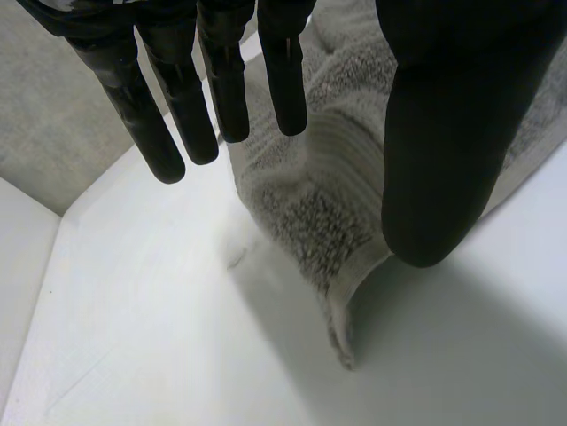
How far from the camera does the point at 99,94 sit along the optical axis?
2.128ft

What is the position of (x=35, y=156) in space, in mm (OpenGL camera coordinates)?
(-466, 111, -646)

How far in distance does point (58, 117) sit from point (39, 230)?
0.210 m

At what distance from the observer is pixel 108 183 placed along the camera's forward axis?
0.629m

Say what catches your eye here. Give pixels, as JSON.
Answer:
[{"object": "towel", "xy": [310, 204]}]

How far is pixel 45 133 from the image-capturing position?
63.8 cm

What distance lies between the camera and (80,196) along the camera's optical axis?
0.690m

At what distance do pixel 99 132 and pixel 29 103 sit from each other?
0.384ft

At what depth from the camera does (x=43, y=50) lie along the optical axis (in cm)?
59.0

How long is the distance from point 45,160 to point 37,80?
143mm

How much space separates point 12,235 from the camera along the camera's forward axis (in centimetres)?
53.7

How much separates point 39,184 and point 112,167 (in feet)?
0.461

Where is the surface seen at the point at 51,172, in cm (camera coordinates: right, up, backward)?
(-45.0, 8.4, -66.7)

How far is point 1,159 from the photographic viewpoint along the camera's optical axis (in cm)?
62.6

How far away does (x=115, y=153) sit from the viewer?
70.2 cm
